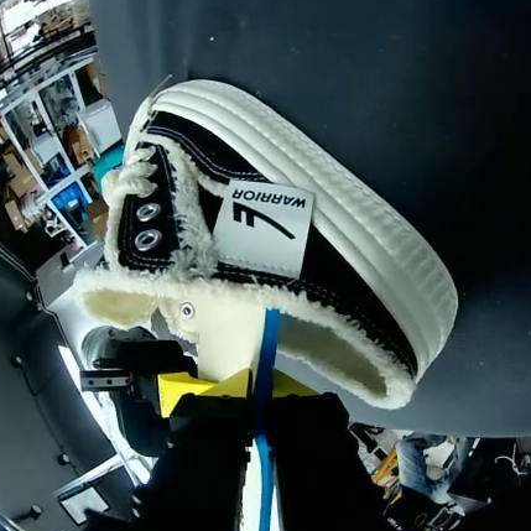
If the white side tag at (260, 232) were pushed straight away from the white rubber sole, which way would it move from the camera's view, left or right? left
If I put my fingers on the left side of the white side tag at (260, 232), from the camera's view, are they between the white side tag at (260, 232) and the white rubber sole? no
